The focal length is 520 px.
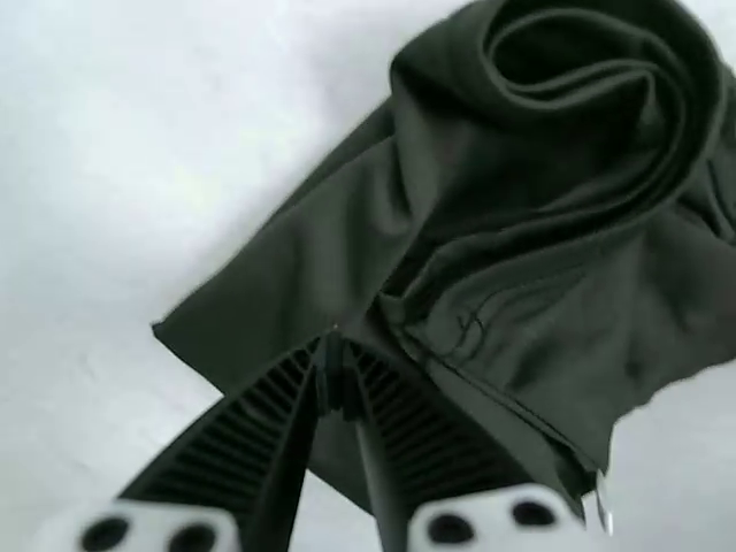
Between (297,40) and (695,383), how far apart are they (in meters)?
0.181

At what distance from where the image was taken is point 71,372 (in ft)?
0.636

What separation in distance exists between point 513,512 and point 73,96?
0.169 m

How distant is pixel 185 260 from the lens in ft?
0.588

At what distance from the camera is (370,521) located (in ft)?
0.702

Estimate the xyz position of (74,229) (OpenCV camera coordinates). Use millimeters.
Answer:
(-100, -16, 177)

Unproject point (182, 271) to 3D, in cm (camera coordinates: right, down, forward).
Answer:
(-6.4, -0.1, 18.1)

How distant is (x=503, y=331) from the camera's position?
162 millimetres

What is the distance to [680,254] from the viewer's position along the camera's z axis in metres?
0.156

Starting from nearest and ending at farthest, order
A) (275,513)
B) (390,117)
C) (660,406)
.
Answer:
(275,513) < (390,117) < (660,406)

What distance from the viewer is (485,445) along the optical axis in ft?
0.300

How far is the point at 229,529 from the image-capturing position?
0.072m

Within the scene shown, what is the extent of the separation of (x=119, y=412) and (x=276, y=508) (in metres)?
0.137

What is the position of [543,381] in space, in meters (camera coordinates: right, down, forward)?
(0.055, 0.033, 0.162)

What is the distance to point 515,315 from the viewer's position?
0.162 metres

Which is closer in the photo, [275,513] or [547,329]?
[275,513]

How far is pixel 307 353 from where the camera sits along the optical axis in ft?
0.401

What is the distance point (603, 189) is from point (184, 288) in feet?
0.458

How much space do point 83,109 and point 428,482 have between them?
0.503ft

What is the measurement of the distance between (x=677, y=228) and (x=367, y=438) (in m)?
0.115

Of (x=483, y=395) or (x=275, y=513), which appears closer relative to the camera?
(x=275, y=513)

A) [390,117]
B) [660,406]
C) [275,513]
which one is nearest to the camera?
[275,513]
